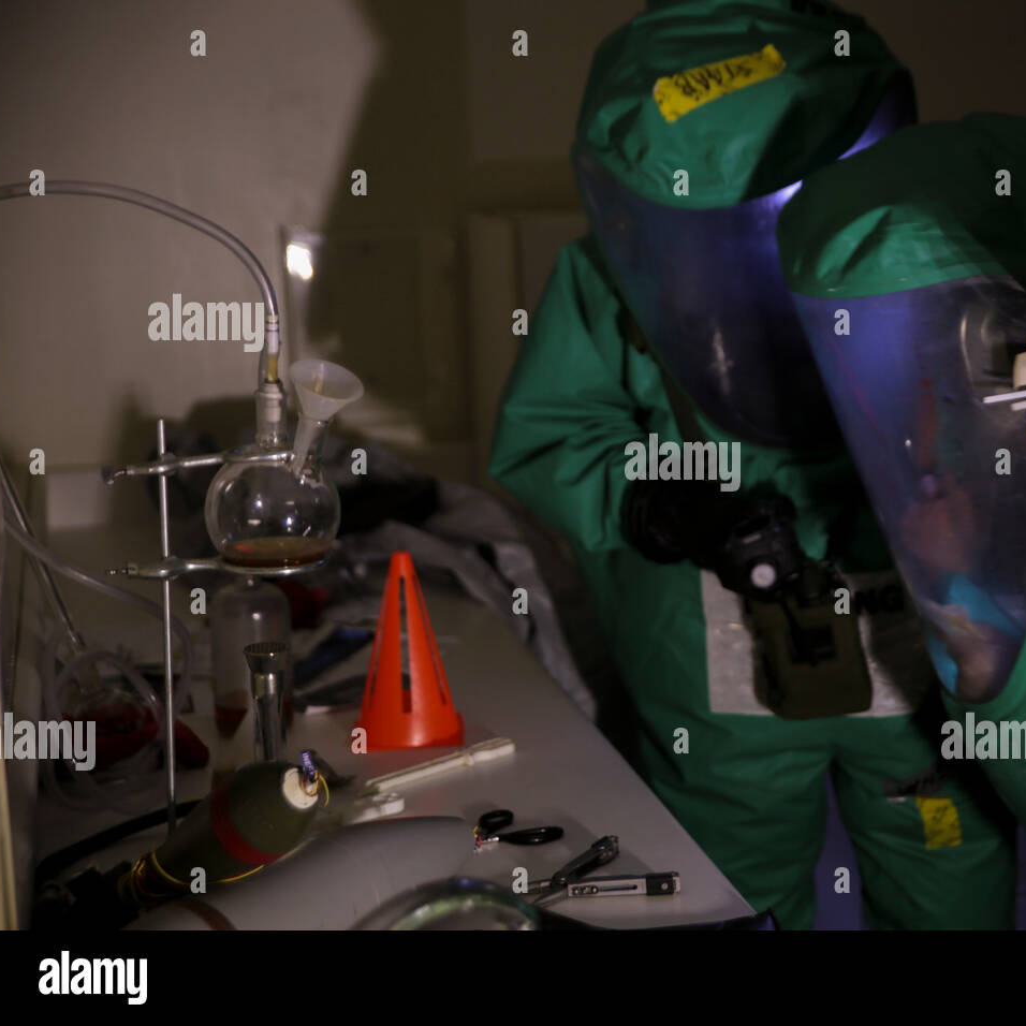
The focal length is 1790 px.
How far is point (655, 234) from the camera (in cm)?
194.1
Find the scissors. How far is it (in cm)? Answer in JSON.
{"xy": [513, 836], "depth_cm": 158.5}
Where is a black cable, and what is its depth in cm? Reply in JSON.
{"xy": [102, 841], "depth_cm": 157.8}
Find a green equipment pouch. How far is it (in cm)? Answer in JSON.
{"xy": [809, 650], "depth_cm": 205.8}
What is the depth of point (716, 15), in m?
1.966
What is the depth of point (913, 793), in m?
2.186
